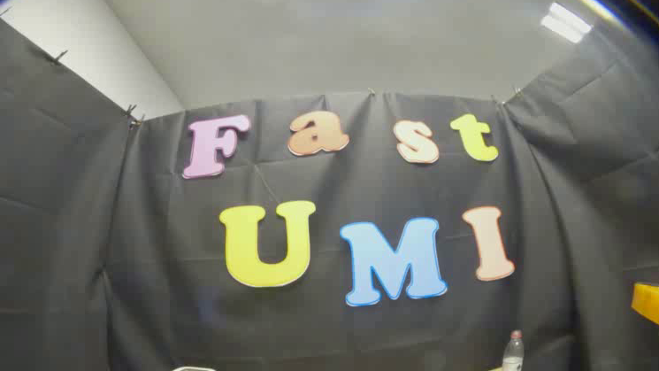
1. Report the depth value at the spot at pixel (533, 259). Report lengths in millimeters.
It's 931 millimeters away.
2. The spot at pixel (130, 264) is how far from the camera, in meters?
I'd estimate 0.863 meters.
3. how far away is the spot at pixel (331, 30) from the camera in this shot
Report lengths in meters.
Around 2.117 meters.
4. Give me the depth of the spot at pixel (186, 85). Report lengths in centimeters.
Roughly 243.2 centimeters from the viewpoint.
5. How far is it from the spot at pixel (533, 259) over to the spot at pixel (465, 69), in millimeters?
2240 millimeters
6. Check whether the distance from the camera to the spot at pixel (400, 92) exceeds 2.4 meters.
No
